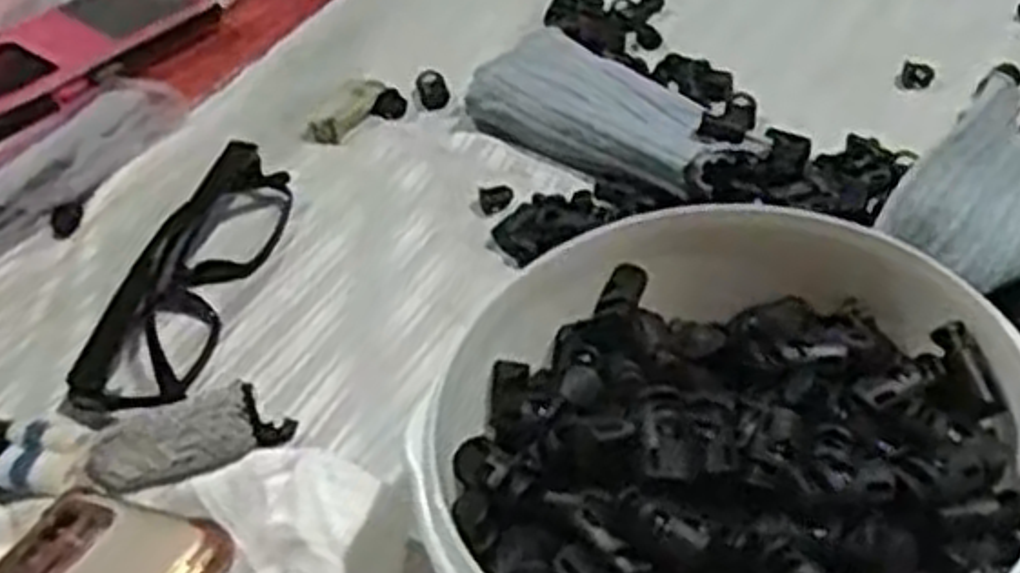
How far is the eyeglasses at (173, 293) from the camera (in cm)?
46.6
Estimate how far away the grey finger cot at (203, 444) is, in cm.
40.3
